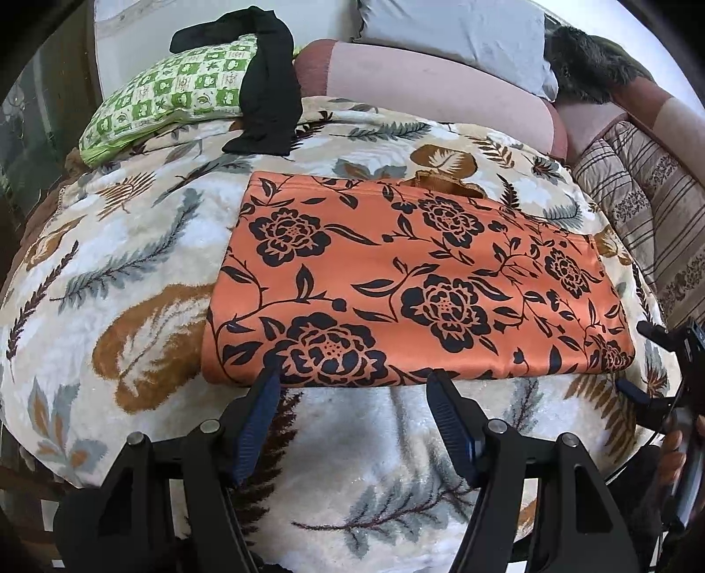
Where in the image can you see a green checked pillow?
(166, 97)

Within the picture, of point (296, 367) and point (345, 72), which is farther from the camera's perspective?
point (345, 72)

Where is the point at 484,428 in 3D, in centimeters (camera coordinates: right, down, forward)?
(4.3, 4.0, 7.3)

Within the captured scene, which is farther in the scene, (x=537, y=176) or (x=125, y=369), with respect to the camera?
(x=537, y=176)

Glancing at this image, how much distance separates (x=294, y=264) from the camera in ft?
0.71

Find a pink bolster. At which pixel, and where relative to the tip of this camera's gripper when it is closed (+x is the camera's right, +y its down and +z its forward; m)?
(440, 84), offset (0.215, -0.557, 0.335)

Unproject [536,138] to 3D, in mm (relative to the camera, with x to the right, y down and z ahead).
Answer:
(508, -448, 506)

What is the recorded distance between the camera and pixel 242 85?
348 mm

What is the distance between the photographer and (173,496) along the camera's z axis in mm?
119

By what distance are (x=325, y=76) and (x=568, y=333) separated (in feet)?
2.18

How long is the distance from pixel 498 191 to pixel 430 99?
0.996 ft

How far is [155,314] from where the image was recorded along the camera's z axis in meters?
0.19

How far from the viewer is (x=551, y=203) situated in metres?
0.41

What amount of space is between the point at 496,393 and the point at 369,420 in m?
0.11

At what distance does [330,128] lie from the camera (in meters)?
0.45

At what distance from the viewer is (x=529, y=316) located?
21.5cm

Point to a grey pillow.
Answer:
(458, 31)

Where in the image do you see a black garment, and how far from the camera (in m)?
[269, 87], 0.371 m

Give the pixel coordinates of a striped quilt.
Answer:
(639, 211)

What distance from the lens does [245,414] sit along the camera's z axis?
8.0 cm

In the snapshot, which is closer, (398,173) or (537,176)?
(398,173)

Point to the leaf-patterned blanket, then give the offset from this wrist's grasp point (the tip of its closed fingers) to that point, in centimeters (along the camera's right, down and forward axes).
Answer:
(132,247), offset (-25.8, -10.0, 10.7)

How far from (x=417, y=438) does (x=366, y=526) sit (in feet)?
0.24
